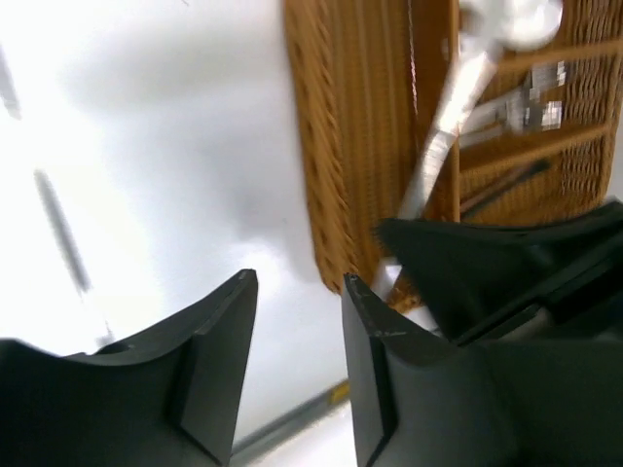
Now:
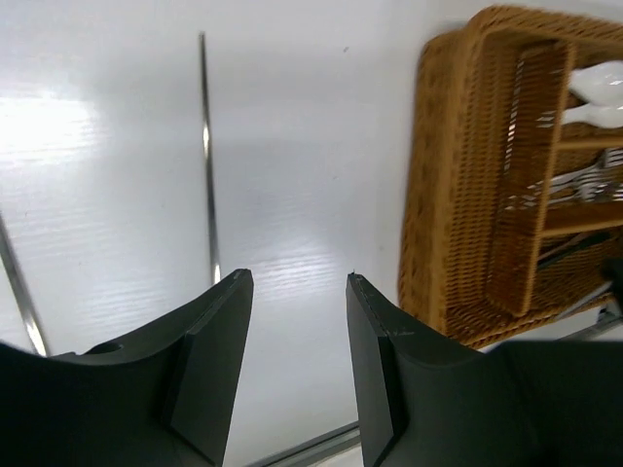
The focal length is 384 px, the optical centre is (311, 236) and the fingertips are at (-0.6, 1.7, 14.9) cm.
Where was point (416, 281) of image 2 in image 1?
[328, 250]
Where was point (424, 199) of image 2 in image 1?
[317, 162]
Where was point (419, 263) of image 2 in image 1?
[326, 230]
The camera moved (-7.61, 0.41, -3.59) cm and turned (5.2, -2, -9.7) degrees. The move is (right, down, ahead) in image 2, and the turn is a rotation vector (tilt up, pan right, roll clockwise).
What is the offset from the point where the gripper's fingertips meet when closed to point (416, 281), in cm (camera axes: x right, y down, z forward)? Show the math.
In image 1: (328, 250)
Lens distortion: small
Without the rotation = (328, 250) rotated by (-5.2, 2, 9.7) degrees = (336, 289)
Shift in x = 336 - 416 = -80 px
Pixels from centre = 336 - 311 = 25 px
Depth = (focal length · move right - pixels from centre · move ahead) / shift = (384 · (-7.61) - 25 · (-3.59)) / (-80) = (-2922.24 - (-89.75)) / (-80) = -2832.49 / (-80) = 35.4 cm
Right of the camera = (x - centre x) · depth / focal length = (416 - 311) · 35.4 / 384 = 9.7 cm
Down from the camera = (y - centre y) · depth / focal length = (281 - 236) · 35.4 / 384 = 4.1 cm
Offset = (right, down, depth) - fingertips = (9.7, 4.1, 35.4) - (-0.6, 1.7, 14.9) = (10.3, 2.4, 20.5) cm
Would closing now pinch that exact spot? no
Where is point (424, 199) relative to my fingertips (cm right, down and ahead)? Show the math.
In image 1: (317, 162)
Lens distortion: small
Without the rotation = (317, 162) rotated by (-5.2, 2, 9.7) degrees = (340, 201)
Shift in x = 340 - 424 = -84 px
Pixels from centre = 340 - 311 = 29 px
Depth = (focal length · move right - pixels from centre · move ahead) / shift = (384 · (-7.61) - 29 · (-3.59)) / (-84) = (-2922.24 - (-104.11)) / (-84) = -2818.13 / (-84) = 33.5 cm
Right of the camera = (x - centre x) · depth / focal length = (424 - 311) · 33.5 / 384 = 9.9 cm
Down from the camera = (y - centre y) · depth / focal length = (199 - 236) · 33.5 / 384 = -3.2 cm
Offset = (right, down, depth) - fingertips = (9.9, -3.2, 33.5) - (-0.6, 1.7, 14.9) = (10.5, -4.9, 18.6) cm
Would closing now pinch that exact spot? no
